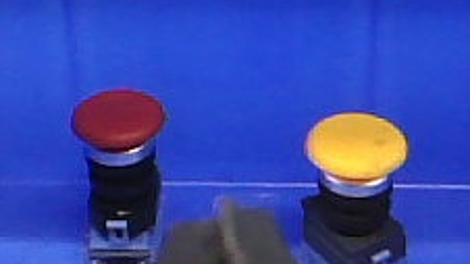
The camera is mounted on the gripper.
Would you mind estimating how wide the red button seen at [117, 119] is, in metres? My estimate is 0.036 metres.
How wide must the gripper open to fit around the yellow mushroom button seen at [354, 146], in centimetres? Looks like 3.7 centimetres.
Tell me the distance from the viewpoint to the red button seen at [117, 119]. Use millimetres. Close to 403 millimetres.
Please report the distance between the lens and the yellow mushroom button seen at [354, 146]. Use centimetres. Depth: 38.1 centimetres.
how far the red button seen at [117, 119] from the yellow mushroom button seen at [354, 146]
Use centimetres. It comes to 9.4 centimetres.
